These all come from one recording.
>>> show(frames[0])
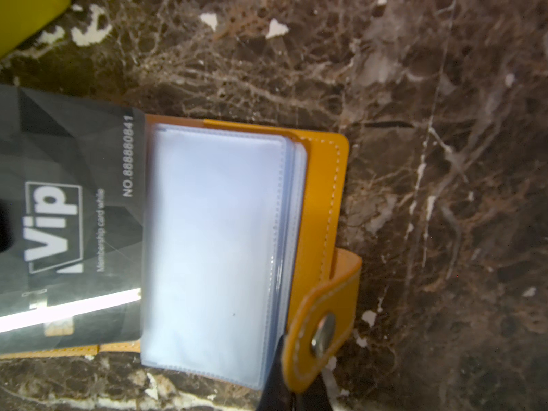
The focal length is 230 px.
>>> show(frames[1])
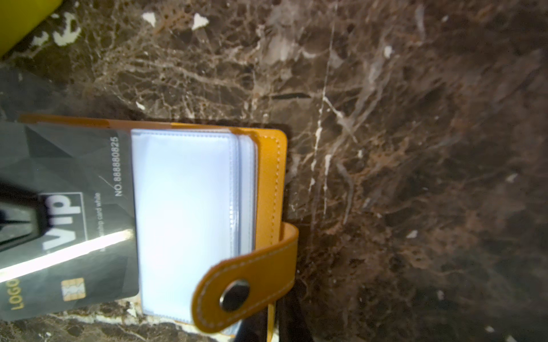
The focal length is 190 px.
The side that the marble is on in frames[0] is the right.
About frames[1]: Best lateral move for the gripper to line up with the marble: right.
